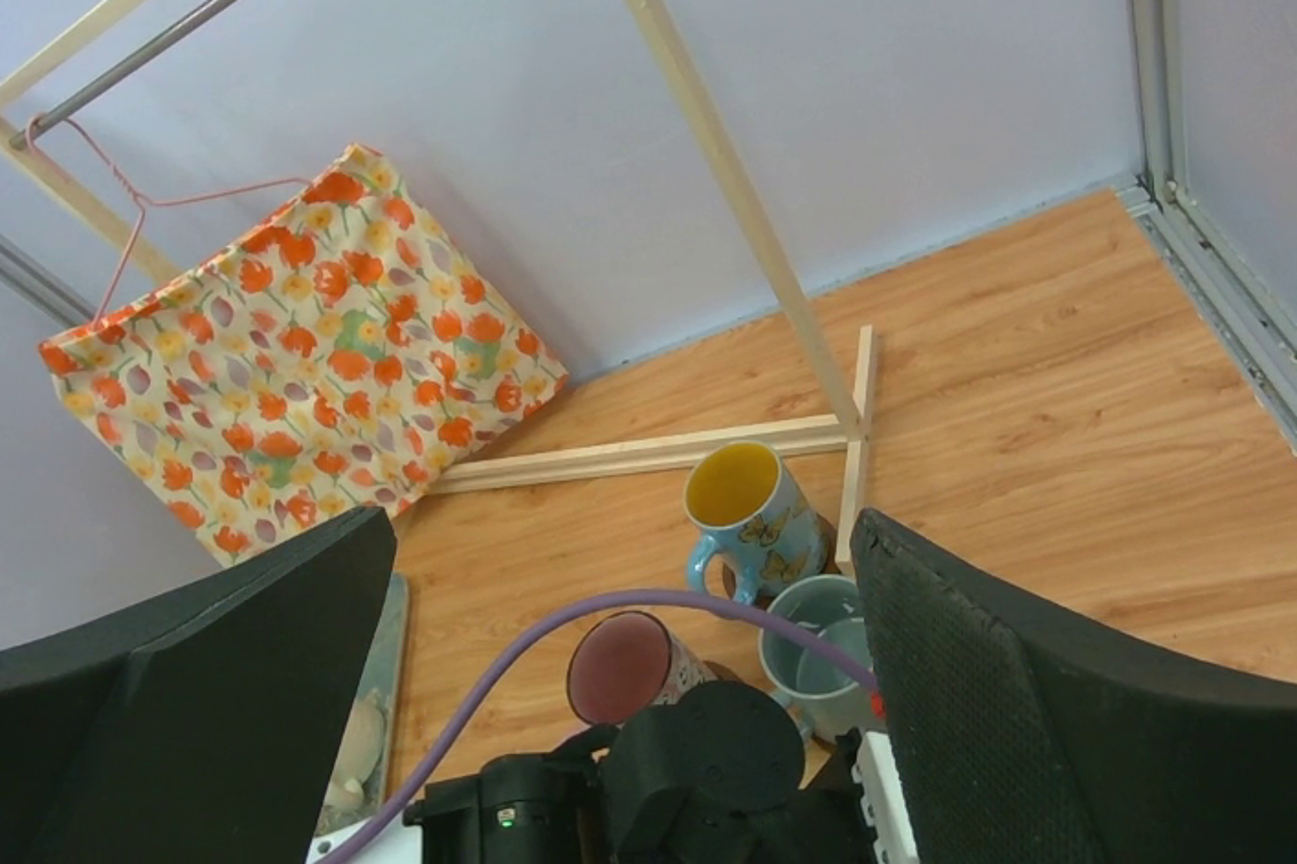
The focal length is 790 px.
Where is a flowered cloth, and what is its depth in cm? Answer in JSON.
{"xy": [287, 387], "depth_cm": 84.0}
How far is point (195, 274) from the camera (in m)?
0.76
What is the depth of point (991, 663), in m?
0.09
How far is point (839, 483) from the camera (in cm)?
72.3
